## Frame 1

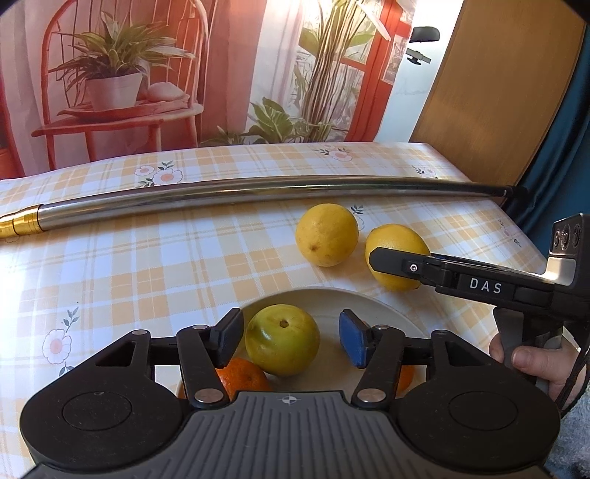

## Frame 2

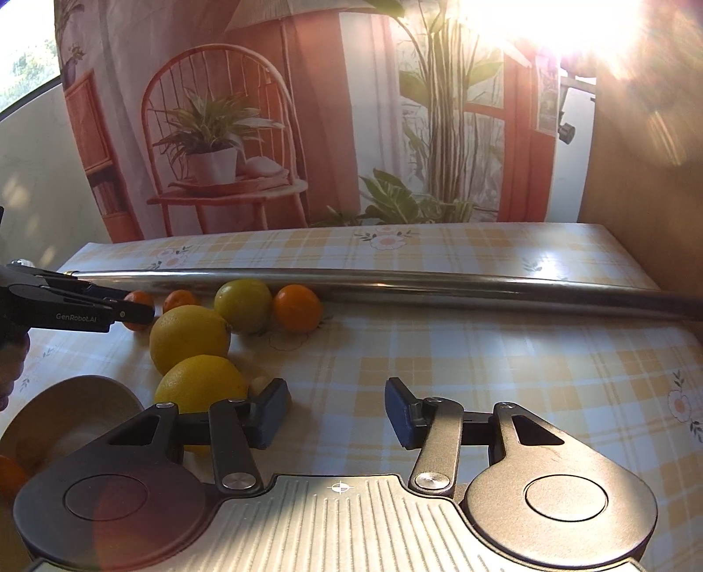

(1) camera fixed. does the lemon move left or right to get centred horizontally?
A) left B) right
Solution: B
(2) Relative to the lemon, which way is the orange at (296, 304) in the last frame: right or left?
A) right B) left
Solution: A
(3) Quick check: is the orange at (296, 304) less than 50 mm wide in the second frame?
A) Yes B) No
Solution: A
